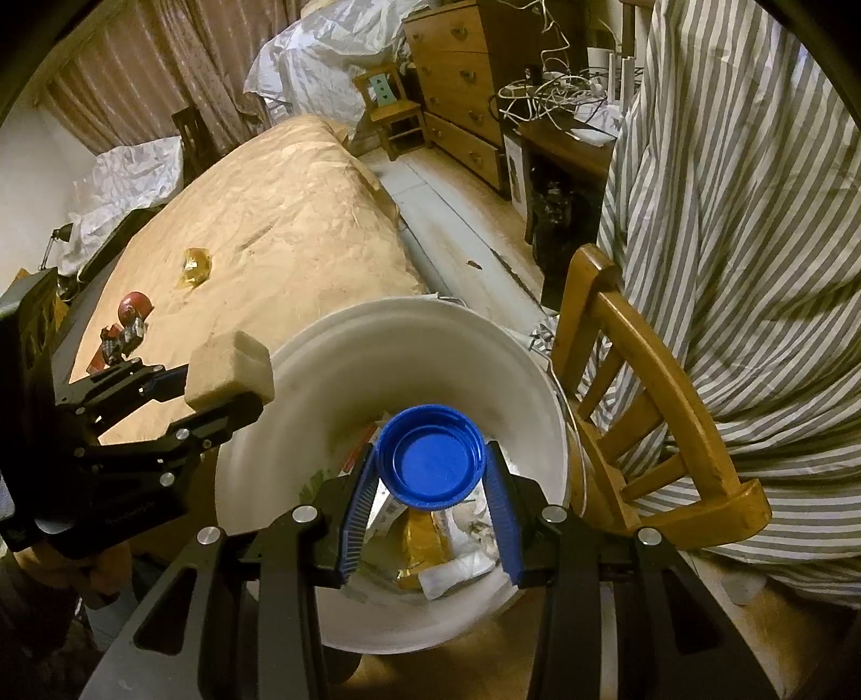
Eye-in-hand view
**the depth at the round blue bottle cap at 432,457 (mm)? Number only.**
120

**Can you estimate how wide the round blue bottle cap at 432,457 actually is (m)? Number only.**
0.040

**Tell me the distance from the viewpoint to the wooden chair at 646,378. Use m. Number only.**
0.225

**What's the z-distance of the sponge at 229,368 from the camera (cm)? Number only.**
14.5

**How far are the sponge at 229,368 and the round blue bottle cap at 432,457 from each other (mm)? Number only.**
112

